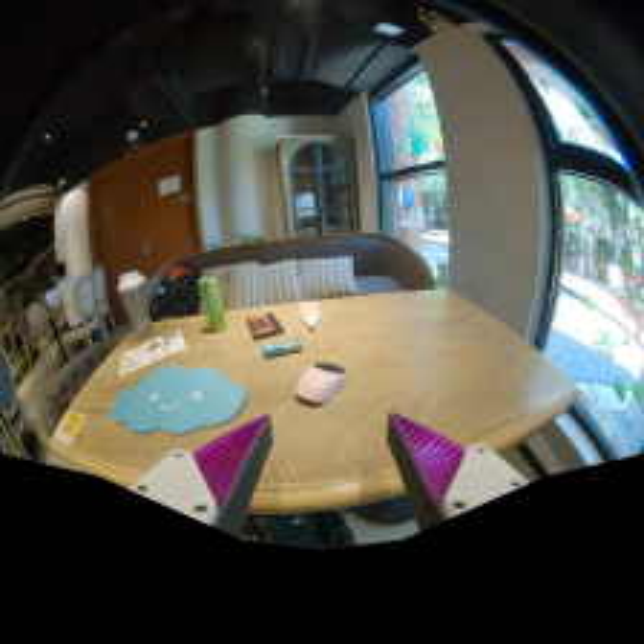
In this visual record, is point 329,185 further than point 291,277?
Yes

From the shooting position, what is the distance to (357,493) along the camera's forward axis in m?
0.24

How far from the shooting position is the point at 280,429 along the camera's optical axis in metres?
0.35

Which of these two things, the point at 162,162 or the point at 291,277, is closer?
the point at 291,277

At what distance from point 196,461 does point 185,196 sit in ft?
11.25

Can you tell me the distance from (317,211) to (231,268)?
146.5cm

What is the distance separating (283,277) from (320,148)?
186.9 centimetres

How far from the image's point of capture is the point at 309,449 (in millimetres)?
310

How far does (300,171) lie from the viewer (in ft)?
7.82

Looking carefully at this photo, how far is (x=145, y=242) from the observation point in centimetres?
261.6

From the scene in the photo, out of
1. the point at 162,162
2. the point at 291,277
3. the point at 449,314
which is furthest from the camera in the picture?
the point at 162,162

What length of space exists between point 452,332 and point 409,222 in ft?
6.12

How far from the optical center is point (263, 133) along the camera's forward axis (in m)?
2.41

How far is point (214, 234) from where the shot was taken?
2.81 meters

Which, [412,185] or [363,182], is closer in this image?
[412,185]

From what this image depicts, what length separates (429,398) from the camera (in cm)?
37.4

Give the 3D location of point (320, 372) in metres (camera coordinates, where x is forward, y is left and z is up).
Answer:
(0.425, 0.003, -0.087)

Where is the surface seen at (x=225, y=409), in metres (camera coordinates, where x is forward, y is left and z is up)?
(0.383, 0.162, -0.148)

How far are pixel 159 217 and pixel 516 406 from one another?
3653 millimetres

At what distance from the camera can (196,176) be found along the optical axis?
8.024 ft

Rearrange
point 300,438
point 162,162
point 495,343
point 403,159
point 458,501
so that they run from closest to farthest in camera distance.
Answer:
point 458,501
point 300,438
point 495,343
point 403,159
point 162,162

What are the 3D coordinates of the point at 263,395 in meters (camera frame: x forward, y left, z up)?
(0.422, 0.104, -0.130)

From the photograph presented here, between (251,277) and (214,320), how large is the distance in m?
0.88
